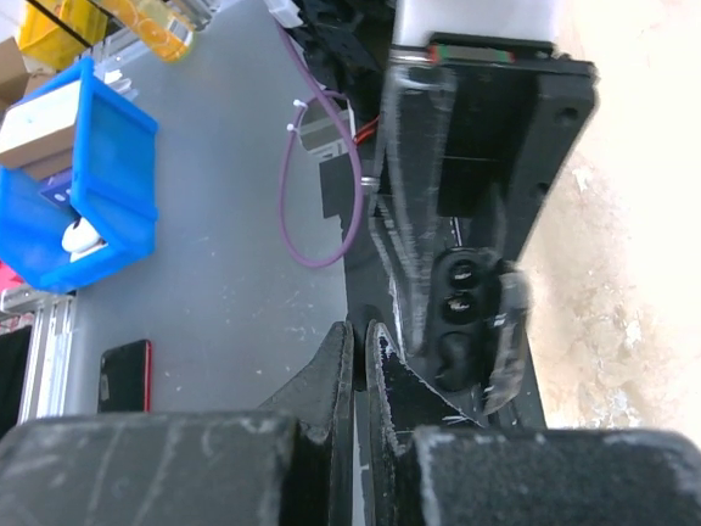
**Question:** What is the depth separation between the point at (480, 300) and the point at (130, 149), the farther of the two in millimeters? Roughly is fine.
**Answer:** 409

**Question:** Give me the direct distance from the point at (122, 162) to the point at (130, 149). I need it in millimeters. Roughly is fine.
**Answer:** 31

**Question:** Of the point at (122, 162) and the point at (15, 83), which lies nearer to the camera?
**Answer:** point at (122, 162)

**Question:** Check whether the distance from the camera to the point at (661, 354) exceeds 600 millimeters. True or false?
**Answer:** False

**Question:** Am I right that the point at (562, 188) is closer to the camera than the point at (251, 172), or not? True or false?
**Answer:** True

